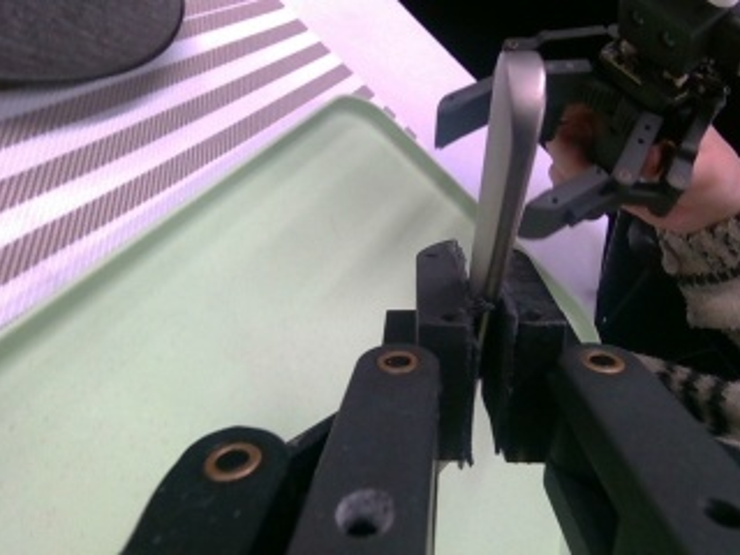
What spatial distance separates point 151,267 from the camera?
0.698ft

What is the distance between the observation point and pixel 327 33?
392 mm

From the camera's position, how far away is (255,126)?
0.295 meters

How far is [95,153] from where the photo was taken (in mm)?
229

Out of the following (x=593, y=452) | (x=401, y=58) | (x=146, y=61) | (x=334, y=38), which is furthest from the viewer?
(x=401, y=58)

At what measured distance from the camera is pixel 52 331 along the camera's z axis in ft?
0.592

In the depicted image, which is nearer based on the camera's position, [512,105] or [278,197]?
[512,105]

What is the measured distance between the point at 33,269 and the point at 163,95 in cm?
11.9

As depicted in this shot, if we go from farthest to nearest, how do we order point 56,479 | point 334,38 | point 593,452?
point 334,38
point 56,479
point 593,452

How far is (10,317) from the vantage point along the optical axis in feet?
0.590

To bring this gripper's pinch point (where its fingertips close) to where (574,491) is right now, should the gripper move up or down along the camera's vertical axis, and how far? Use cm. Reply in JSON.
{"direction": "down", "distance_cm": 3.0}

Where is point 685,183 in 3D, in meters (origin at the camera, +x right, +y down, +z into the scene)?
(0.135, -0.040, 0.202)

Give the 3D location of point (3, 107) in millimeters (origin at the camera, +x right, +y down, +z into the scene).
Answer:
(-148, -69, 217)

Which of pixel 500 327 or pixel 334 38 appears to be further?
pixel 334 38

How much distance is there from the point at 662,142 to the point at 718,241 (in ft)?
0.431

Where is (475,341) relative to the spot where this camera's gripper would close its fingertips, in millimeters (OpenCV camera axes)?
(-1, 9, -21)

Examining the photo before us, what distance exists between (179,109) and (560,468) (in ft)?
0.850

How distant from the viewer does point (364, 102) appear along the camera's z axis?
34.8 cm

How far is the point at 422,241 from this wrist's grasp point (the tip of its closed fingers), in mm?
217

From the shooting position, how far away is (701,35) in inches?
7.78

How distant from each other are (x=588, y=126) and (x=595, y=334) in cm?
17.4

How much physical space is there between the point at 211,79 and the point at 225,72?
0.013m

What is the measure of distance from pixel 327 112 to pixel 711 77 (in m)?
0.215

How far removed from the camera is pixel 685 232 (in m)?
0.314

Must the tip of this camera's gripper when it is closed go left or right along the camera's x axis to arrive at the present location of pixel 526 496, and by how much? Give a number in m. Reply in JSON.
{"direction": "right", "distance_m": 0.065}

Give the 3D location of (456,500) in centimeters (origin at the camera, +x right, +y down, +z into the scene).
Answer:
(4.2, 10.8, 23.9)

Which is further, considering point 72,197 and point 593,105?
point 593,105
